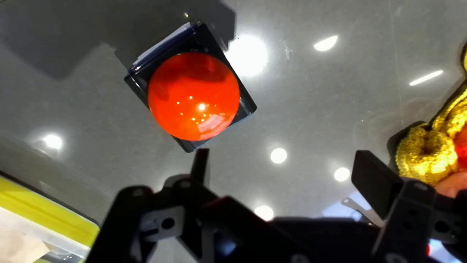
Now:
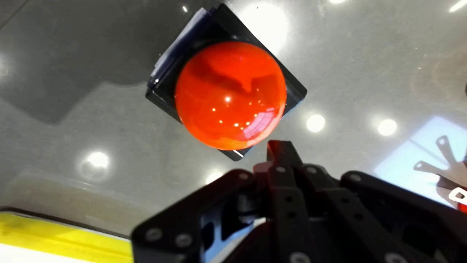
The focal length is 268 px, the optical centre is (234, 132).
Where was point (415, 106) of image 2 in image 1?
[347, 148]
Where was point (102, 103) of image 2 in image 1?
[87, 81]
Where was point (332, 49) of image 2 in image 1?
[290, 86]
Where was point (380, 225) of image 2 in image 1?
on the gripper
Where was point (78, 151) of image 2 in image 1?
[52, 118]
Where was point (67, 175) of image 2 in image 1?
[34, 137]
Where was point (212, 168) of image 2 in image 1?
[170, 162]
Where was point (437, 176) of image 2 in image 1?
[359, 214]
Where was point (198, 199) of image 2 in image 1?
on the gripper
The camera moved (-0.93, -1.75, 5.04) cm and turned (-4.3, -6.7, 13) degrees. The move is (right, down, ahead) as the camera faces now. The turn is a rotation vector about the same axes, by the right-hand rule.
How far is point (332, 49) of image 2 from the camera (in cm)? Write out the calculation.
Same point in image 1: (290, 86)
Lens distortion: small
Corrected for the turn = (290, 86) rotated by (4.3, 6.7, -13) degrees = (310, 48)
Parallax in x = 310 - 332 = -22 px
Pixels from centre = 310 - 234 = 76 px
Depth = (focal length * move right - pixels from centre * move ahead) / parallax = (268 * (-0.93) - 76 * 5.04) / (-22) = (-249.24 - 383.04) / (-22) = -632.28 / (-22) = 28.7 cm
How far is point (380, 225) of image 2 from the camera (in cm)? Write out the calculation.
Same point in image 1: it moves with the camera, so can't triangulate
Estimated depth ~ 8.4 cm
